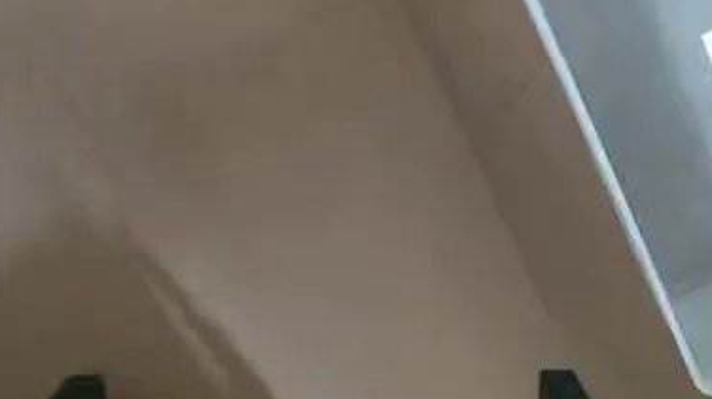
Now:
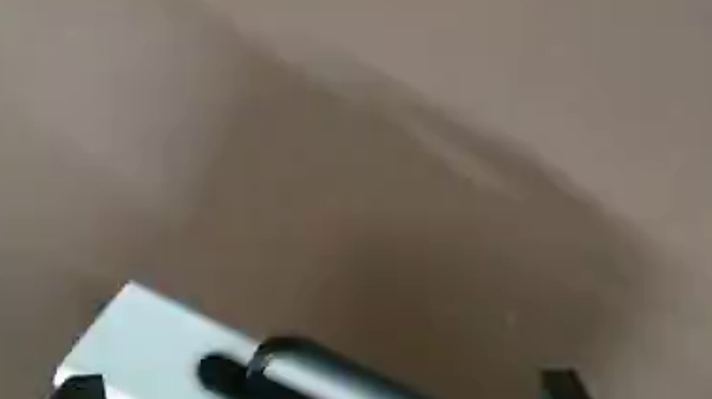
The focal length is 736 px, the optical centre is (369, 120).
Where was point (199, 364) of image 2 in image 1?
out of view
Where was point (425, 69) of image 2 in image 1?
[197, 291]
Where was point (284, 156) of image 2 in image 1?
[62, 305]
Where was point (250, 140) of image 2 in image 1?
[40, 283]
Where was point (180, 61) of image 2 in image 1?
[8, 202]
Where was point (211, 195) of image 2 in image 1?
out of view
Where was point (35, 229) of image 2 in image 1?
out of view
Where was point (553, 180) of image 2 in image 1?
out of view
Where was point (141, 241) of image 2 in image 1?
out of view
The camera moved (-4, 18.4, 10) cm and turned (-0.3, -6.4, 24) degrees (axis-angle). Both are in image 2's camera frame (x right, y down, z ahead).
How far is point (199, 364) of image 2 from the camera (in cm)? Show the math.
Match in image 1: out of view, so can't triangulate
Depth by eye ≈ 34.8 cm
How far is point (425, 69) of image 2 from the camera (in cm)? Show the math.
Match in image 1: (197, 291)
Lens distortion: small
Corrected for the turn = (197, 291) rotated by (0.3, 6.4, -24) degrees = (361, 322)
Parallax in y = 322 − 69 = 253 px
Pixels from centre = 322 − 120 = 202 px
Depth = (focal length × move down − pixels from centre × move ahead) / parallax = (736 × 18.4 − 202 × 10) / 253 = (13542.4 − 2020) / 253 = 11522.4 / 253 = 45.5 cm
